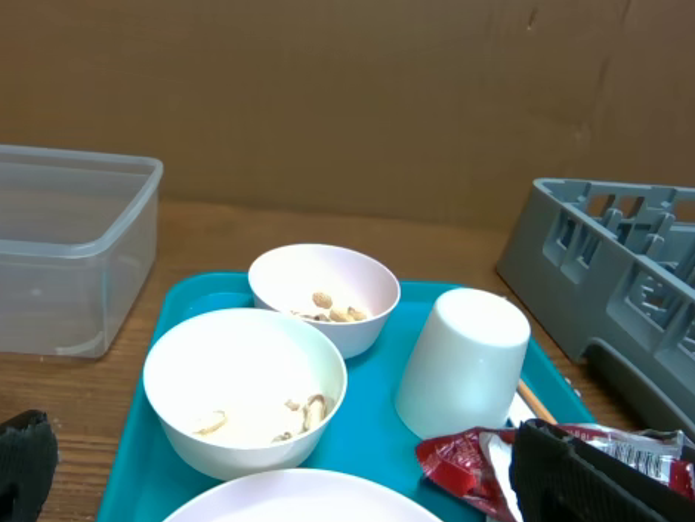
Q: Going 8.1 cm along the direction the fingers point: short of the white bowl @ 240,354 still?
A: yes
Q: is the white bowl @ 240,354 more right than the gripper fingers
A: no
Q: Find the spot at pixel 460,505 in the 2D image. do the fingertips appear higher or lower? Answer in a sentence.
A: In the 2D image, the fingertips appear higher than the spot at pixel 460,505.
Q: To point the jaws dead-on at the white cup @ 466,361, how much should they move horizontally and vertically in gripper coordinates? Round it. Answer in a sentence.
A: The sideways and vertical offset from the gripper's axis to the white cup @ 466,361 is 11 cm to the right and 10 cm down.
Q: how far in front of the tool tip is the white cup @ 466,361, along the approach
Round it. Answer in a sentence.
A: Along the tool axis, the white cup @ 466,361 sits beyond the tool tip by 16 cm.
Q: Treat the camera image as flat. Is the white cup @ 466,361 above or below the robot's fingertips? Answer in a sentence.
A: The white cup @ 466,361 appears above the robot's fingertips in the camera image.
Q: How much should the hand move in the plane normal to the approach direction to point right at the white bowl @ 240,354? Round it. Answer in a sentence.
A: The sideways and vertical offset from the gripper's axis to the white bowl @ 240,354 is 3 cm to the left and 12 cm down.
